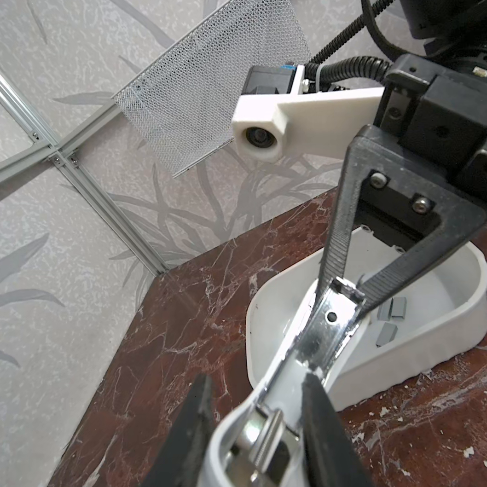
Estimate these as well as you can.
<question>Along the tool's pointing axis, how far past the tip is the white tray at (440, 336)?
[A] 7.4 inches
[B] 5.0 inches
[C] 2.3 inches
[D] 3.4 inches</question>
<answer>[B]</answer>
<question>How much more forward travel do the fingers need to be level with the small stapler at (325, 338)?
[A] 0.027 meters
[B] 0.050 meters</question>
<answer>[A]</answer>
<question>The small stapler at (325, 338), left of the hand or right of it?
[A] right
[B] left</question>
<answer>[A]</answer>
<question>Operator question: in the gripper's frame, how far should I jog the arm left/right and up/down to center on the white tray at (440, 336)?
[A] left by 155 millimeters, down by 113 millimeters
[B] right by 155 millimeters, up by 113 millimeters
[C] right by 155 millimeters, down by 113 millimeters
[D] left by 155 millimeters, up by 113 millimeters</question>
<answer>[C]</answer>
